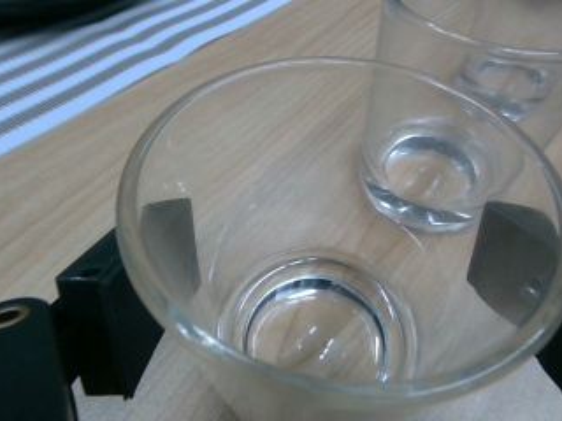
The spot at [438, 39] or the spot at [32, 204], which one's closer? -> The spot at [438, 39] is nearer.
The spot at [116, 125] or the spot at [410, 21], which one's closer? -> The spot at [410, 21] is nearer.
The spot at [550, 99] or the spot at [14, 167], which one's closer? -> The spot at [550, 99] is nearer.
From where this photo was taken, how far away is the spot at [36, 234]? -> Around 6.4 inches.
Estimate the real-world distance between the spot at [410, 21] and the spot at [32, 204]. -> Around 6.6 inches, point to point.
